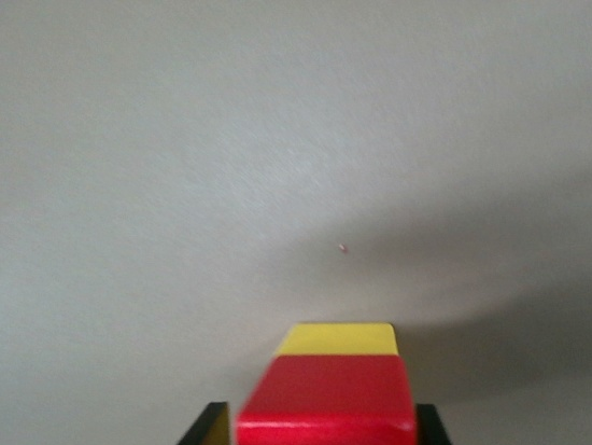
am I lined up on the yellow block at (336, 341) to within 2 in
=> Yes
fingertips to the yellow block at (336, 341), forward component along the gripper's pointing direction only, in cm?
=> About 2.3 cm, forward only.
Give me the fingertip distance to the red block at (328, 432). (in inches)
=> Something like 1.8 in.
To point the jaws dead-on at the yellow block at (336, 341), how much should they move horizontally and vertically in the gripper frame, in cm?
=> The gripper should go 0.5 cm to the right and 2.6 cm up.
